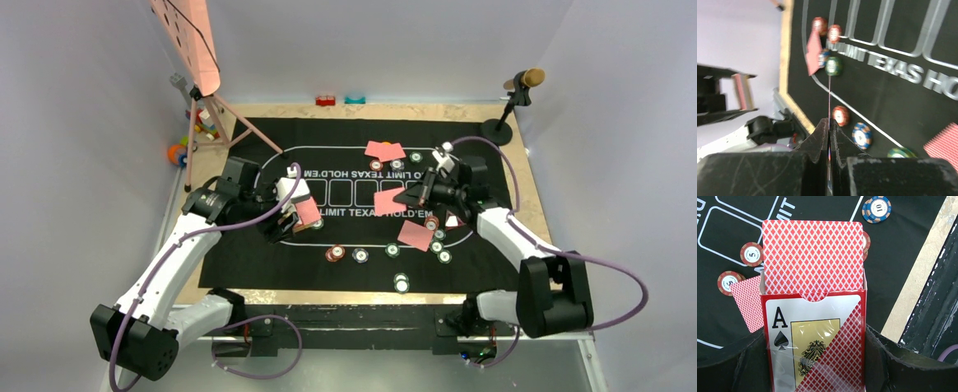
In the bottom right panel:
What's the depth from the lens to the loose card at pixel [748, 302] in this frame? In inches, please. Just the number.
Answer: 11.2
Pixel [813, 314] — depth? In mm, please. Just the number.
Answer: 106
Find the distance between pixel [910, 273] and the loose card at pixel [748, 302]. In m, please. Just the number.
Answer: 0.280
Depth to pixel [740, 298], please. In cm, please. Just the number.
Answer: 28.2
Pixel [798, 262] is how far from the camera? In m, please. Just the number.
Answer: 0.106
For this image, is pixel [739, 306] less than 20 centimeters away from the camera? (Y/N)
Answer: N
